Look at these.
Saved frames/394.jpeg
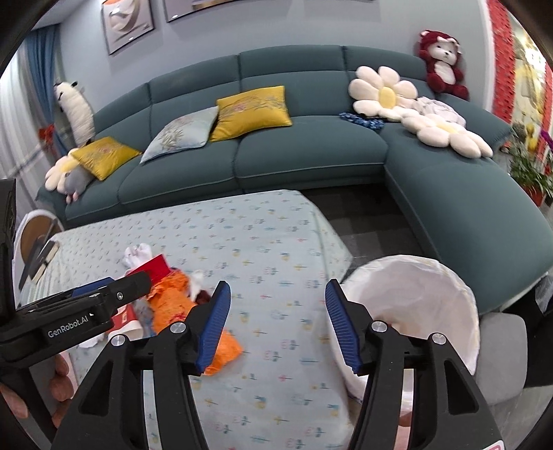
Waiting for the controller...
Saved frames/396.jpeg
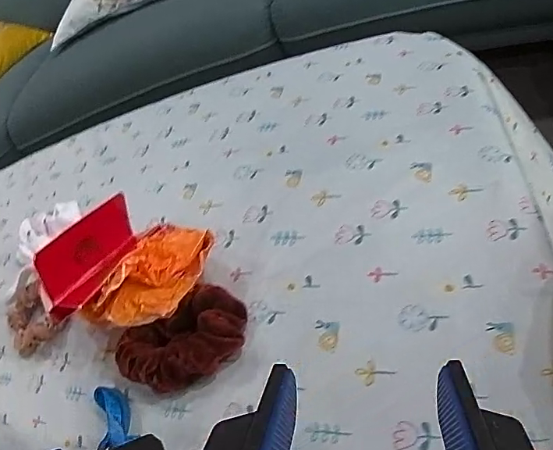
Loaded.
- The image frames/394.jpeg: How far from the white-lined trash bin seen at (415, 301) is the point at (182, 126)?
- about 123.7 cm
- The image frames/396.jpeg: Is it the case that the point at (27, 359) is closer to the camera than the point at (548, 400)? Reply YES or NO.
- NO
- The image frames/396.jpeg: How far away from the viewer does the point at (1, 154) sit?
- about 108.0 cm
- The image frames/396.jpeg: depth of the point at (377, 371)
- about 24.1 cm
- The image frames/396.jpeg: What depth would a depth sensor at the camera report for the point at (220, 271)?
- about 33.3 cm
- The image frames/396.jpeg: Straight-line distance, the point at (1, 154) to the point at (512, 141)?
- about 116.8 cm
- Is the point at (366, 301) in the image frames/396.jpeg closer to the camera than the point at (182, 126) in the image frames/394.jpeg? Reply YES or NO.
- YES
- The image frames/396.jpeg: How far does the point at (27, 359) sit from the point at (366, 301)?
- about 28.7 cm
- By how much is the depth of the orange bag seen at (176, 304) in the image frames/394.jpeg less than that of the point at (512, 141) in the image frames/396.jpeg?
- 4.4 cm
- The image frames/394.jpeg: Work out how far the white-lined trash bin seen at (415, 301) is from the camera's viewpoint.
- about 35.3 cm
